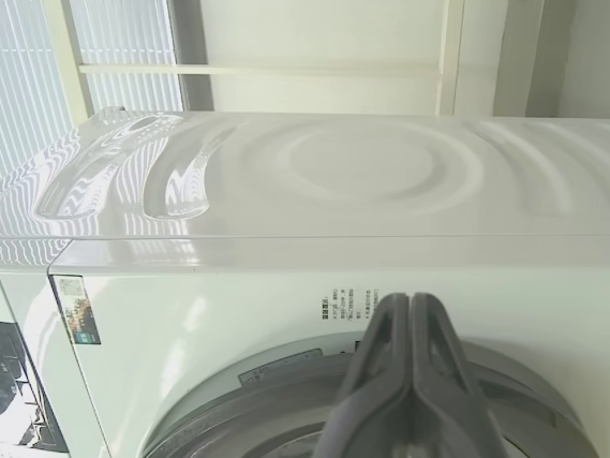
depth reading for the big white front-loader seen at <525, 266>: 0.402 m
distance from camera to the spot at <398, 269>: 0.410 m
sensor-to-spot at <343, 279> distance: 0.417 m
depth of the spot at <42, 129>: 1.510 m
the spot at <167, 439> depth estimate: 0.449 m
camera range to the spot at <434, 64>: 1.321 m
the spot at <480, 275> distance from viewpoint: 0.407 m
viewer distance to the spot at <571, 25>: 1.042 m
